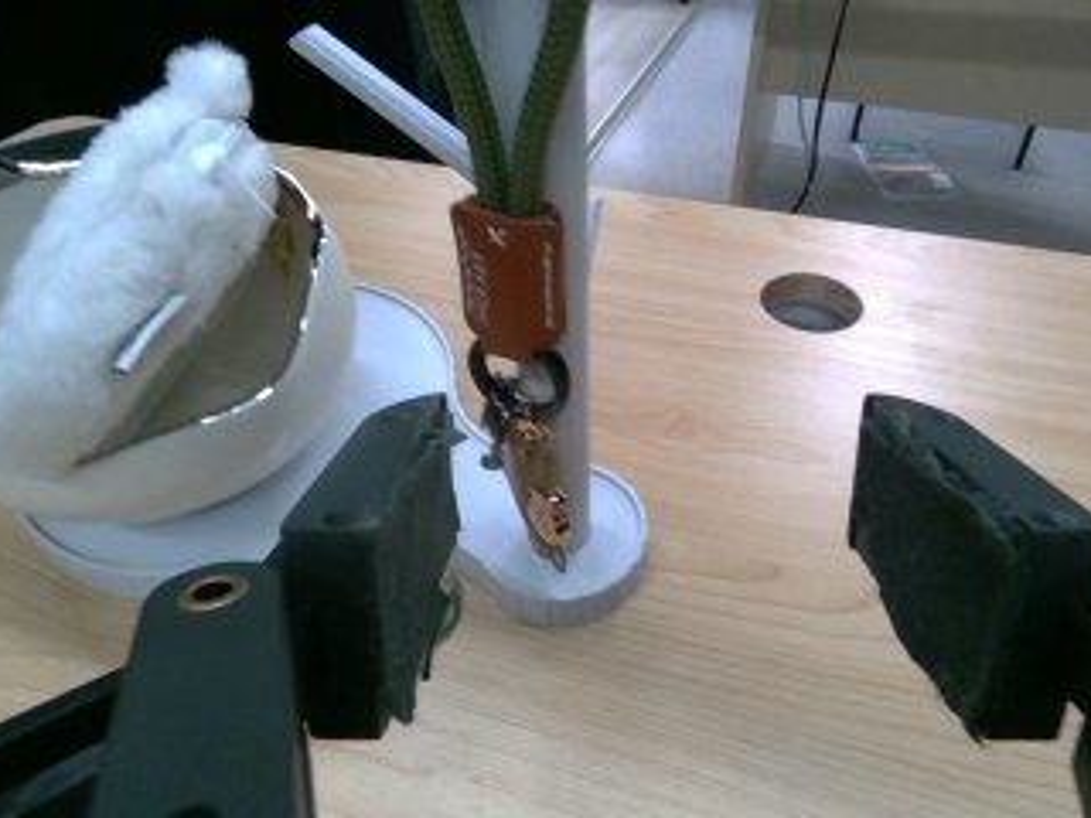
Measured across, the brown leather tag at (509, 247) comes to 2.2 cm.
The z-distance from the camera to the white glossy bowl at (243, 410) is 21.3 cm.
